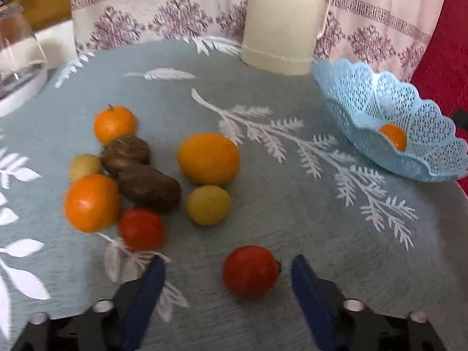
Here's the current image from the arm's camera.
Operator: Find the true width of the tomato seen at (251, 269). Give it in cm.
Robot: Maybe 2.9 centimeters.
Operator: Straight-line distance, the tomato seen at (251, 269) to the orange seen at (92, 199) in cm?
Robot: I get 9.8 centimeters.
